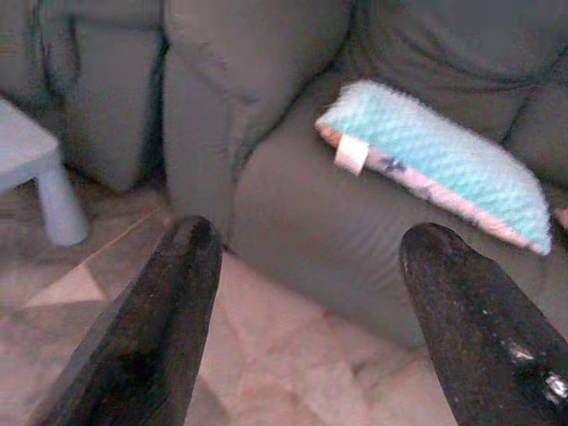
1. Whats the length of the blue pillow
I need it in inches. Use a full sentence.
Based on the photo, the length of the blue pillow is estimated at 15.3 inches.
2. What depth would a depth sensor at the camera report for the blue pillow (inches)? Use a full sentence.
In this image, the depth of the blue pillow is roughly 21.8 inches.
